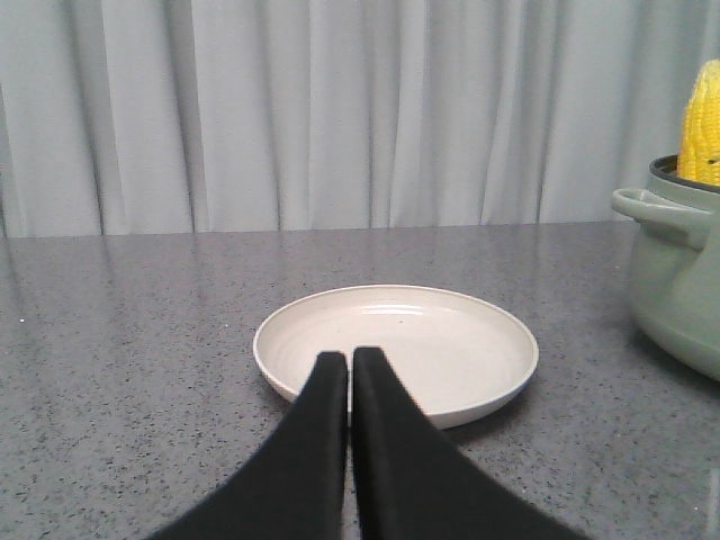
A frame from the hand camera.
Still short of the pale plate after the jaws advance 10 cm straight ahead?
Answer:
Yes
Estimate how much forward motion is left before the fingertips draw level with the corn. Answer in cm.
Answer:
29.5 cm
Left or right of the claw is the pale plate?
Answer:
Right
